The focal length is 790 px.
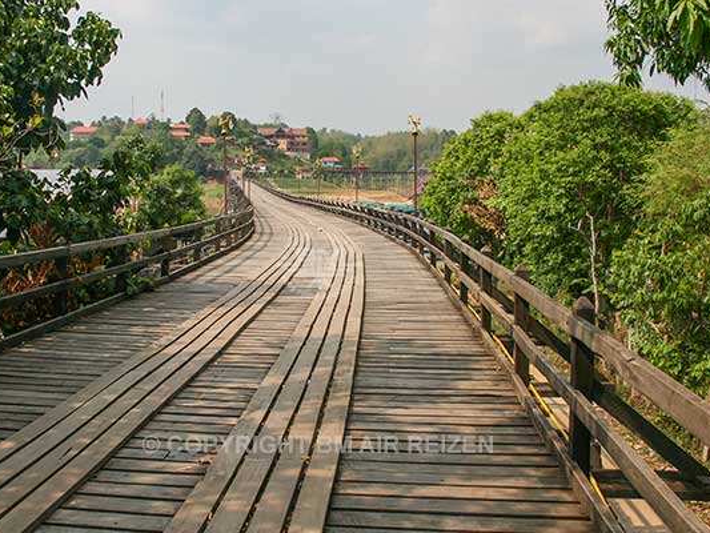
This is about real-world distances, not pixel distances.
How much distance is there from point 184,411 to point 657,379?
3.06 meters

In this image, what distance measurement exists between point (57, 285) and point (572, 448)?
5.52 m

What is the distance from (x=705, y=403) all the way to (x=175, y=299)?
26.9 ft

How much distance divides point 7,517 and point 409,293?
315 inches

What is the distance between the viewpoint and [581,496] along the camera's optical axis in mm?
3616

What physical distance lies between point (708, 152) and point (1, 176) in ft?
44.8

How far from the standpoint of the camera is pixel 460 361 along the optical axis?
21.6ft

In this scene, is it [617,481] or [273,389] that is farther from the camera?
[273,389]

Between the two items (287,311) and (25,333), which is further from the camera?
(287,311)

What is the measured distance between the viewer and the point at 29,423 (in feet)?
15.3

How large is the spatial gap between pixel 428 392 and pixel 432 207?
32.9m

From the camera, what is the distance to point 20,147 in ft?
33.1

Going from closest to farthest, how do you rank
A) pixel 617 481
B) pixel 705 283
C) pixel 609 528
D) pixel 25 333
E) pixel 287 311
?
pixel 609 528, pixel 617 481, pixel 25 333, pixel 287 311, pixel 705 283

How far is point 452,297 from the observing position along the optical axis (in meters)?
10.1

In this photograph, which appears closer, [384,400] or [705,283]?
[384,400]

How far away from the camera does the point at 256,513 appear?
345 cm

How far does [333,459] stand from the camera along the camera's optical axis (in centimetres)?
414

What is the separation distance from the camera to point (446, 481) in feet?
12.8

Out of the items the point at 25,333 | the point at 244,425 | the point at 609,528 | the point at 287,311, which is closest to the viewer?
the point at 609,528

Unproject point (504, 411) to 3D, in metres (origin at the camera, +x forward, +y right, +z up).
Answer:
(5.13, 0.96, -0.93)

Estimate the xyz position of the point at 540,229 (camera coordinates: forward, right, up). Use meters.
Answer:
(24.24, 5.60, 1.11)

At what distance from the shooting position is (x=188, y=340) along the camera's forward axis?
723 cm

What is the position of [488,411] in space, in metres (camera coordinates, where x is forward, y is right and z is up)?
(5.13, 0.85, -0.93)
